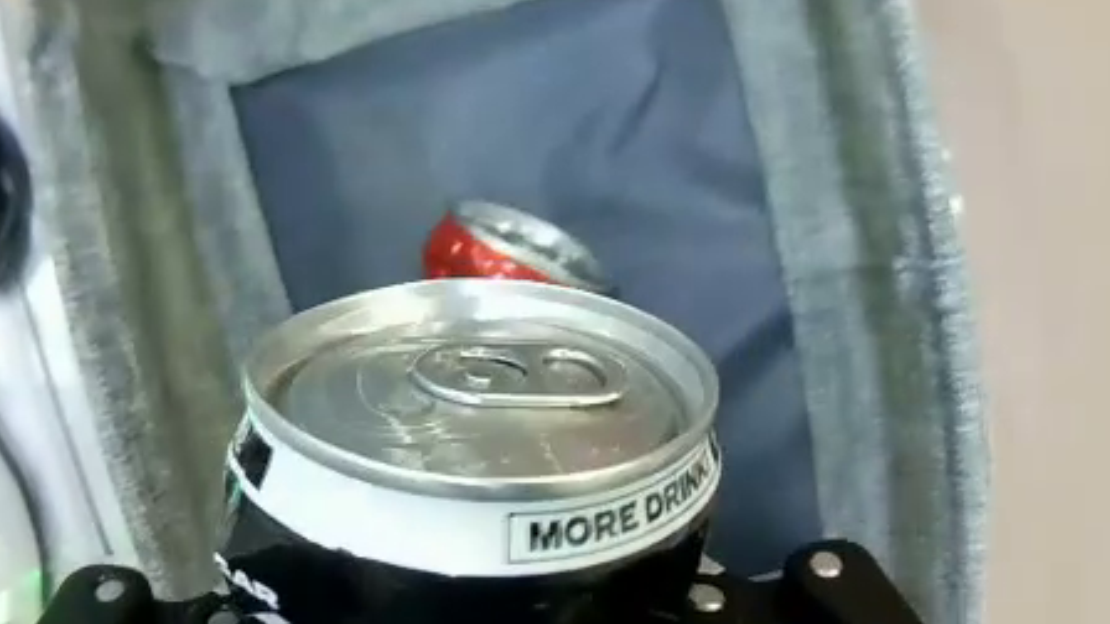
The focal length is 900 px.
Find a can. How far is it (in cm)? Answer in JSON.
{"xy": [476, 466], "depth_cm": 10.2}
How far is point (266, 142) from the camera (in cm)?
29.1
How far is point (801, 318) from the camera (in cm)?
26.9
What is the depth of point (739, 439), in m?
0.278
